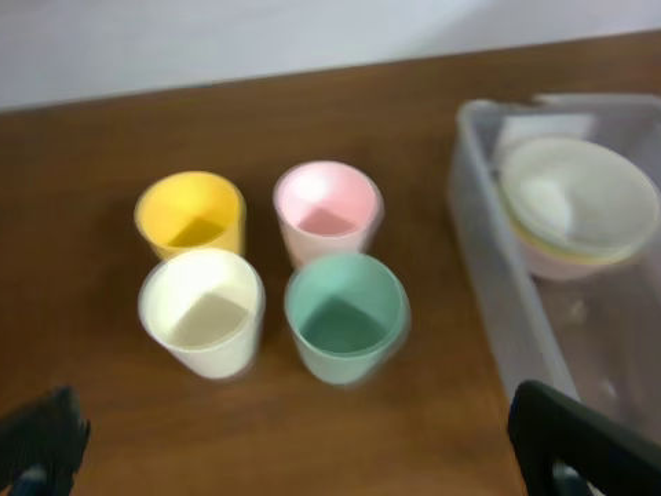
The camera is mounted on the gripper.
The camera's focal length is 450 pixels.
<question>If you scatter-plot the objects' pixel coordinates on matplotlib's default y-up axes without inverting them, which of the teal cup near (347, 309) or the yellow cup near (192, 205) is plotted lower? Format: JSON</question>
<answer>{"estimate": "the yellow cup"}</answer>
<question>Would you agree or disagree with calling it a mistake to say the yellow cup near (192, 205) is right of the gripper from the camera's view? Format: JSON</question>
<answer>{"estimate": "agree"}</answer>
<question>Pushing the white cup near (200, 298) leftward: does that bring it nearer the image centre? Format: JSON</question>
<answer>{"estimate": "no"}</answer>
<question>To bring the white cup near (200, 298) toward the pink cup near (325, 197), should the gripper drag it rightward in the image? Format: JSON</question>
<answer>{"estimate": "yes"}</answer>
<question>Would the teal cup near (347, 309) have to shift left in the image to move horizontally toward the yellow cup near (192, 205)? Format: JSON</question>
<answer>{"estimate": "yes"}</answer>
